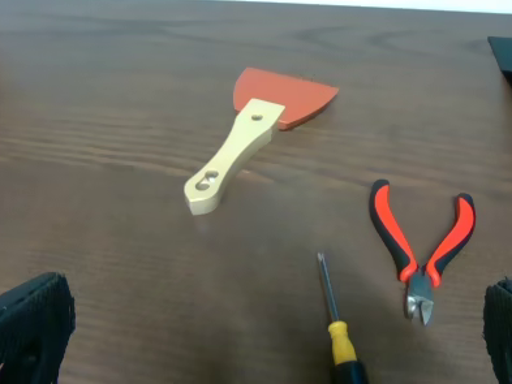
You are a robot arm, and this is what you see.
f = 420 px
### If a push sent the orange scraper at (279, 99) sliding away from the pliers at (421, 279), which direction would it head from the camera's viewpoint, left or right?
A: right B: left
B

### If the gripper moved sideways into the pliers at (421, 279), which side of the gripper, left or right, would trail behind the contact, as the camera sees it?
A: right B: left
B

### If you ran a tape measure from the lens to each object, which of the orange scraper at (279, 99) or the pliers at (421, 279) would give the smaller reading?
A: the pliers B: the orange scraper
A

### If rows were numbered upward starting from the bottom edge, which of the orange scraper at (279, 99) or the pliers at (421, 279) would be in a higher-numbered row?
A: the pliers B: the orange scraper
B

### Suppose you list the objects from nearest to farthest relative to the camera. Is the pliers at (421, 279) listed earlier than the orange scraper at (279, 99)?
A: no B: yes
B

